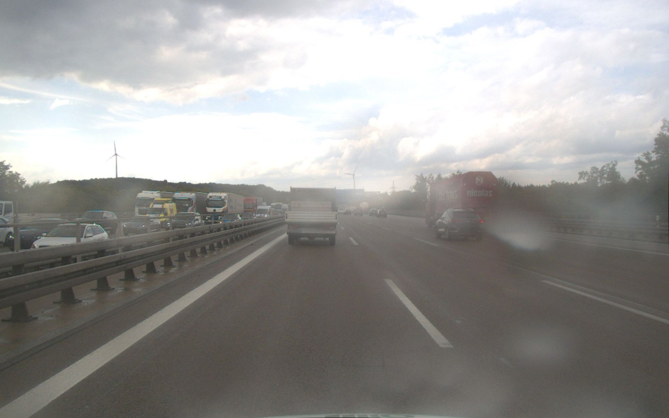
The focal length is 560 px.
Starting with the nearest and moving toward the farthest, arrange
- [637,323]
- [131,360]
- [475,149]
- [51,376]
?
[51,376]
[131,360]
[637,323]
[475,149]

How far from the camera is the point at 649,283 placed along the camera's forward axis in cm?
1147

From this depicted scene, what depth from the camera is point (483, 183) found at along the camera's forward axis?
3759cm

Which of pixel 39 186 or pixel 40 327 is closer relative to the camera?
pixel 40 327

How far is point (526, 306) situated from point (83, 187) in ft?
255

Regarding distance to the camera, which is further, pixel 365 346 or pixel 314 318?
pixel 314 318

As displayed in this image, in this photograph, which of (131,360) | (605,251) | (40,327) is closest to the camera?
(131,360)

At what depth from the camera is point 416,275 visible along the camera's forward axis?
1276 centimetres

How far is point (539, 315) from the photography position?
7.96 m

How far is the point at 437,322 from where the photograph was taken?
7.35 m

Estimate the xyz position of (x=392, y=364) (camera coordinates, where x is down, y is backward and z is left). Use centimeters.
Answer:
(146, -543, -51)

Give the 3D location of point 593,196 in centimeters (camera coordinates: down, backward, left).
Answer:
(-101, -6937, -3124)

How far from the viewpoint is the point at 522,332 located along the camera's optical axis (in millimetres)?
6935

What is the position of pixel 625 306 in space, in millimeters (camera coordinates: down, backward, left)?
(1491, -8717, -4430)

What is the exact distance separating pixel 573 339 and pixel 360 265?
848 cm

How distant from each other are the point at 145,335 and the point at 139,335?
0.06 metres

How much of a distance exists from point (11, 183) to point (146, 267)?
76668mm

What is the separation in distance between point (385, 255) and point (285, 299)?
9.21m

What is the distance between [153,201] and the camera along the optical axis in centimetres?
6109

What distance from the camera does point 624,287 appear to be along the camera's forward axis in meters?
10.9

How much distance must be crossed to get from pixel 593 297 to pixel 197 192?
6894 cm

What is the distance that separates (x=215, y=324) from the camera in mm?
7172

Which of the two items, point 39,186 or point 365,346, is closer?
point 365,346
